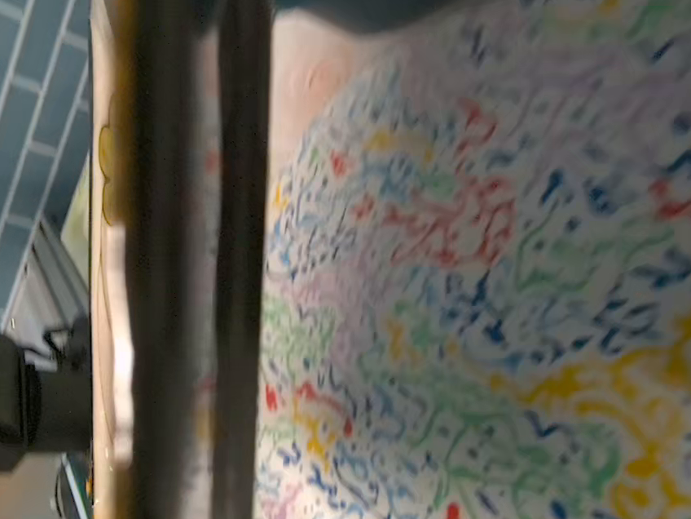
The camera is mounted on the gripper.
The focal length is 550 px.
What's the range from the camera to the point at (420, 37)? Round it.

29 centimetres

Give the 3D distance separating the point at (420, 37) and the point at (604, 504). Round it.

20 centimetres

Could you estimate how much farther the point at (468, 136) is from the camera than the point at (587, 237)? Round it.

4 centimetres

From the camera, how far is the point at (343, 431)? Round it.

27 centimetres

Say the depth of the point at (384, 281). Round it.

27 centimetres

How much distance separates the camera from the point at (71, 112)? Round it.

58 centimetres

